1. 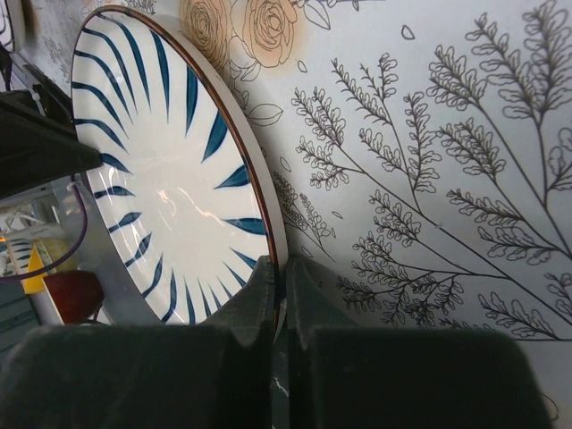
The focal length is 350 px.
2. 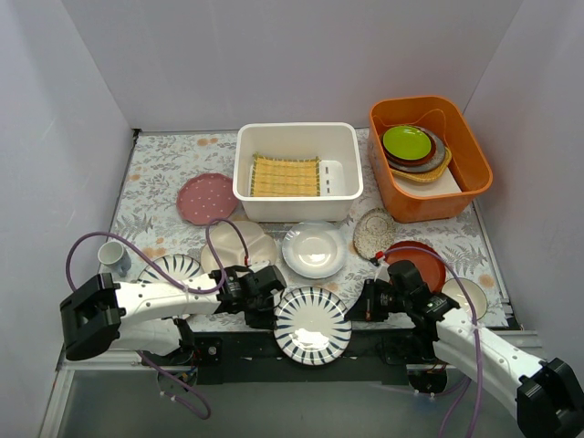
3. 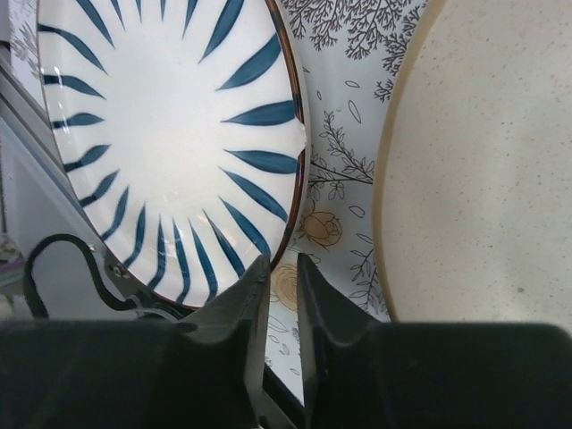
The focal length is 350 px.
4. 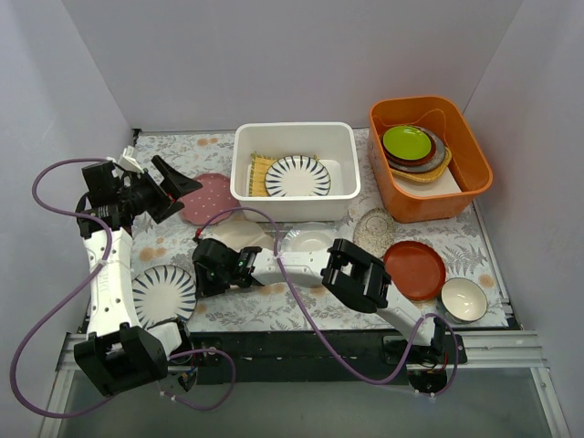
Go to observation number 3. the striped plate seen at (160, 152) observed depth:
20 centimeters
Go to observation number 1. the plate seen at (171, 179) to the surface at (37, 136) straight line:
10 centimeters
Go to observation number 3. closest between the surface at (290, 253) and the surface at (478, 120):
The surface at (478, 120)
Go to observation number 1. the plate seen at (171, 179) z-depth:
20 centimeters
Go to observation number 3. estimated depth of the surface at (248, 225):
17 centimeters
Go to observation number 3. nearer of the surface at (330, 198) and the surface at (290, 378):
The surface at (330, 198)
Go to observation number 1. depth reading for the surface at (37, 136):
22 centimeters
